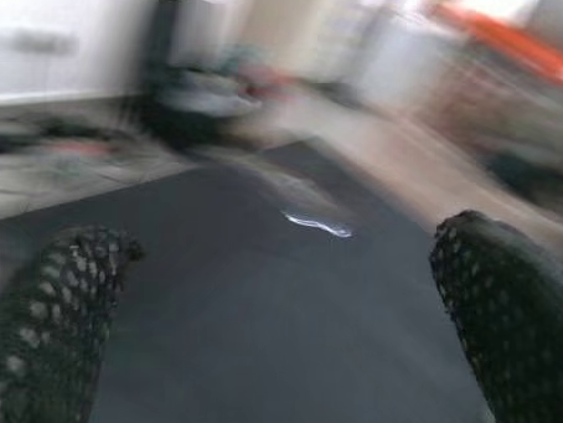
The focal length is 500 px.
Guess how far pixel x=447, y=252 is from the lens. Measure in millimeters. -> roughly 98 mm
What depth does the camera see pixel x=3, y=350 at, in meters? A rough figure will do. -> roughly 0.06 m
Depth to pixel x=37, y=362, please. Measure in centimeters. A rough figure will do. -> roughly 6 cm
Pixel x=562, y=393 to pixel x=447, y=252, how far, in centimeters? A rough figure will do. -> roughly 4 cm
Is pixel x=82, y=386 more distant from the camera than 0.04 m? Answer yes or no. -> yes
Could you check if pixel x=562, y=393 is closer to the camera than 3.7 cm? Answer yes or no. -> no
